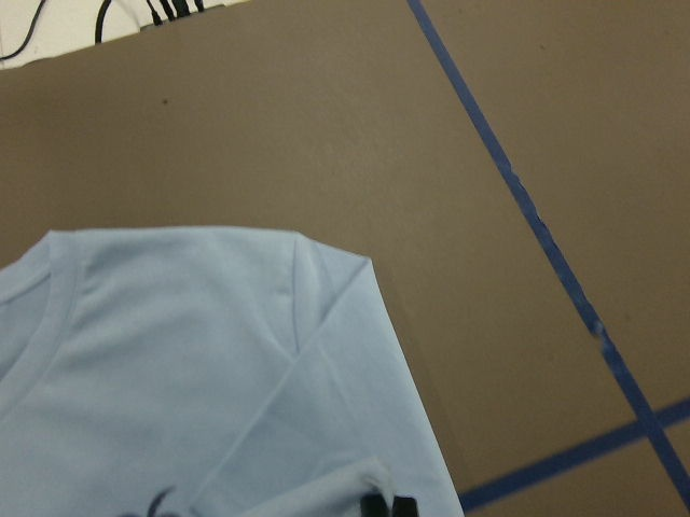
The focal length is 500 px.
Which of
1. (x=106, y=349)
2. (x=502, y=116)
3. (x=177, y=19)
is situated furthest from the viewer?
(x=177, y=19)

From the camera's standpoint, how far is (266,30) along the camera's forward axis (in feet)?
1.339

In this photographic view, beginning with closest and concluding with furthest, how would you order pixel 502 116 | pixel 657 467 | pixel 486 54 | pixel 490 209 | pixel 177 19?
pixel 657 467 < pixel 490 209 < pixel 502 116 < pixel 486 54 < pixel 177 19

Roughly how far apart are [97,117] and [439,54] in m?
0.268

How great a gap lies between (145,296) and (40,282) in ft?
0.237

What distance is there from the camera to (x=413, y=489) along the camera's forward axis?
270mm

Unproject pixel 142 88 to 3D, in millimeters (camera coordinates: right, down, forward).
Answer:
(-159, -131, 388)

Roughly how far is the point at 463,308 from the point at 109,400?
0.220m

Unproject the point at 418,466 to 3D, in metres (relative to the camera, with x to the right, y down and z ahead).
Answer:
(0.040, 0.116, 0.275)

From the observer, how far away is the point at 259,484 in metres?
0.273

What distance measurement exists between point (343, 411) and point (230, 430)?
6.5cm

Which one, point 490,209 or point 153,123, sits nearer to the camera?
point 490,209

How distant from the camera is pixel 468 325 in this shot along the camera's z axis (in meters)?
0.306

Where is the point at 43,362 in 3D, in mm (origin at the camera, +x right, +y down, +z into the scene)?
(-185, 65, 305)

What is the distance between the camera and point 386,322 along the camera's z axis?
30.8cm

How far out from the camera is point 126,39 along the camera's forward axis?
41.0 cm

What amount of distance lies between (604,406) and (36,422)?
12.95 inches

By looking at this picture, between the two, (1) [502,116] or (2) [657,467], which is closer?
(2) [657,467]

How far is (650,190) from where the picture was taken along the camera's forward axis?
33.8 centimetres

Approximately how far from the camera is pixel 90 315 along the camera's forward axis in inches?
12.42

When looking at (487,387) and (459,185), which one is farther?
(459,185)

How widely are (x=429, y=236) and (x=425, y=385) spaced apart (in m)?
0.097

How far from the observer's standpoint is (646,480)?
268mm
